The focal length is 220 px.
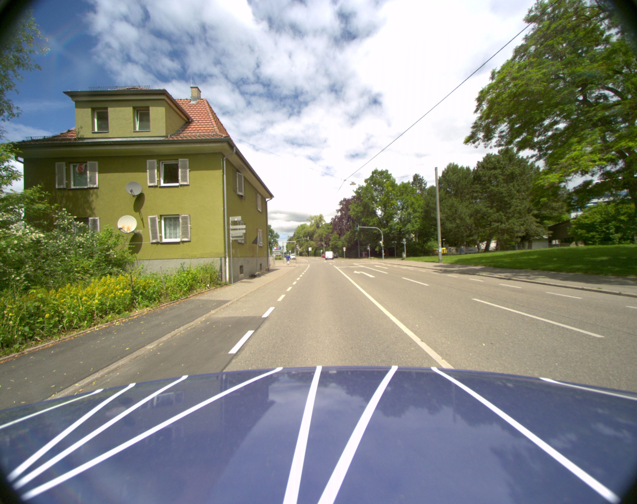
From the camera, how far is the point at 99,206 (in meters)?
10.9

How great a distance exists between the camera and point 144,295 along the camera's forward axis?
21.4ft

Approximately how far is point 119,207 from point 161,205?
2.04m

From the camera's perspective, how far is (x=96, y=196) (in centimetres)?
1087

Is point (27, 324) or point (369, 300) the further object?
point (369, 300)

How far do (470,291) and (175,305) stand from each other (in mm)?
10667

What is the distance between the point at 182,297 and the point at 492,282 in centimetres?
1378

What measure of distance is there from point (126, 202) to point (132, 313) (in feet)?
25.5

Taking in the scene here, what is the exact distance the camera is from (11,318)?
377 centimetres

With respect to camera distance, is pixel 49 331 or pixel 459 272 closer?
pixel 49 331

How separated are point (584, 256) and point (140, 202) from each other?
2862 cm

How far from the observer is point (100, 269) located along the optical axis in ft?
24.2

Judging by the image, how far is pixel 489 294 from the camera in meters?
8.12

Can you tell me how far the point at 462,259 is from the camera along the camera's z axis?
24.5m

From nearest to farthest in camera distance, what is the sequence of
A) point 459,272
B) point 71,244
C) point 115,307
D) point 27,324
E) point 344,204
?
point 27,324
point 115,307
point 71,244
point 459,272
point 344,204

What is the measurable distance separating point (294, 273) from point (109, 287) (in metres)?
13.2

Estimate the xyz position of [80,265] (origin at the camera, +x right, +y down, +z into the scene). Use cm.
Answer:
(-709, 32, 663)

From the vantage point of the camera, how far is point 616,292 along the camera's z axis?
7460 millimetres

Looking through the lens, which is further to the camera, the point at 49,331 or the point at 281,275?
the point at 281,275

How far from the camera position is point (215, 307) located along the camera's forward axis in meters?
7.16

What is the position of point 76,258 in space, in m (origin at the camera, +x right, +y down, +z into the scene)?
(-7.52, 0.11, 6.91)

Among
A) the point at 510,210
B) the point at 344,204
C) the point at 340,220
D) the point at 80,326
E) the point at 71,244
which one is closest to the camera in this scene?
the point at 80,326

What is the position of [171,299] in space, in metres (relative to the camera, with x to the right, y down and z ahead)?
(-4.90, 1.48, 7.39)
